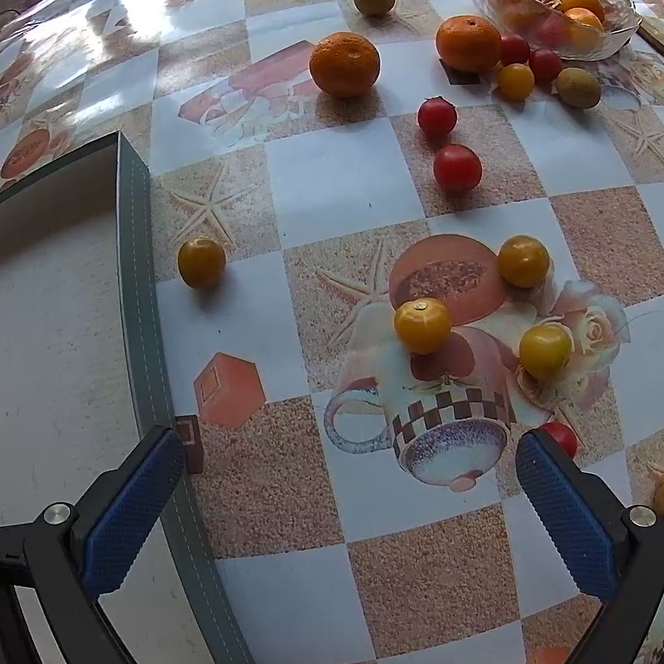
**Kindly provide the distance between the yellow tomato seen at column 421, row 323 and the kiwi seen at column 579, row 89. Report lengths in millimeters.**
170 millimeters

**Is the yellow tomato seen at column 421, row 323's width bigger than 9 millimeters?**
yes

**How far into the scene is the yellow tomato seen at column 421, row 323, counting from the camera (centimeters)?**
14.4 centimeters

